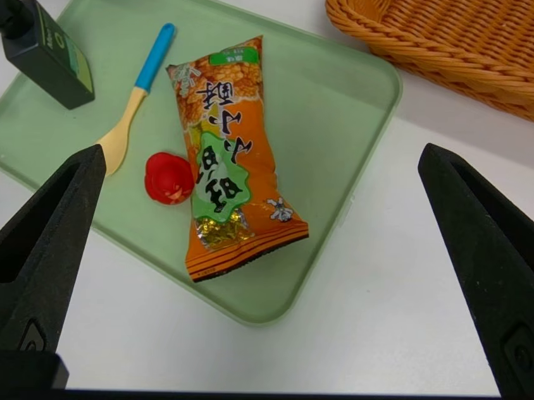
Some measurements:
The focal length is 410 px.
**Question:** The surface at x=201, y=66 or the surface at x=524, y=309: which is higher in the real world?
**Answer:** The surface at x=524, y=309.

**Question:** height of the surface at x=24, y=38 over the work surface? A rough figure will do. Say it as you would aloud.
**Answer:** Eleven centimetres.

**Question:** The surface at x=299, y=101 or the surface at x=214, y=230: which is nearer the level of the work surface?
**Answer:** The surface at x=299, y=101.

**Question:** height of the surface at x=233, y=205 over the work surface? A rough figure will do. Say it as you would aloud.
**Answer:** Six centimetres.

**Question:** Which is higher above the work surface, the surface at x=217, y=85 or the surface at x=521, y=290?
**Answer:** The surface at x=521, y=290.

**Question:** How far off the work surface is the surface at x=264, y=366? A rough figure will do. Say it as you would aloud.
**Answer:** Zero centimetres.

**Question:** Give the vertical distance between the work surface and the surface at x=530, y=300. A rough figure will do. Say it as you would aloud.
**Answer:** Twenty-eight centimetres.

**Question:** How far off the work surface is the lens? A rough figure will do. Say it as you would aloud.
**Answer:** Thirty-six centimetres.

